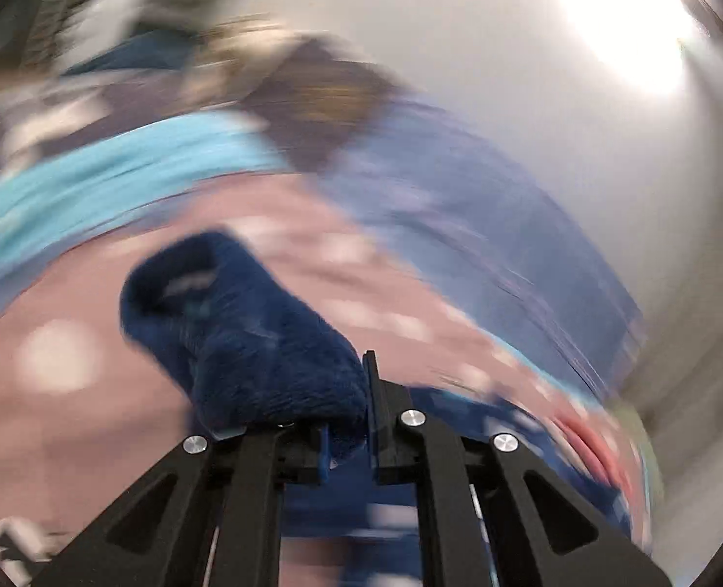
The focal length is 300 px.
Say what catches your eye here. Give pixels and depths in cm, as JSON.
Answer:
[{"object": "light blue blanket", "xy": [112, 192], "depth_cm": 26.9}]

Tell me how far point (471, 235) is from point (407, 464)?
3.048ft

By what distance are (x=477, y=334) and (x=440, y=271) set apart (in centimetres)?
22.6

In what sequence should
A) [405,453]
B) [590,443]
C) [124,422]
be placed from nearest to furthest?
[405,453]
[124,422]
[590,443]

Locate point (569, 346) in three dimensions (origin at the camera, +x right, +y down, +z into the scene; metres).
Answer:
(0.796, 0.207, 0.939)

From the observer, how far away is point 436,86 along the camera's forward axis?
91.8cm

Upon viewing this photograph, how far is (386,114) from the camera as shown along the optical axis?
2.925 feet

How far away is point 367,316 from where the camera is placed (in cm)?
44.7

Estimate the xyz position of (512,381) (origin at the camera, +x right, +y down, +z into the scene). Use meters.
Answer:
(0.383, 0.224, 0.670)

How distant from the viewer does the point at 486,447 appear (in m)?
0.067

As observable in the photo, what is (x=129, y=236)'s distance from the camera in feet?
0.876

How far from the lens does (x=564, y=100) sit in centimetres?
81.6

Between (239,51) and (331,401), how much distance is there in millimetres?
1196

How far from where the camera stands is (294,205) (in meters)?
0.508

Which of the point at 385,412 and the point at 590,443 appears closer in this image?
the point at 385,412

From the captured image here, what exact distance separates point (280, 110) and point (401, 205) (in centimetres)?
51.8

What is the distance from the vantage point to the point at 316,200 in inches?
21.82

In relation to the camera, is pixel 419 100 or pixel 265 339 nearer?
pixel 265 339
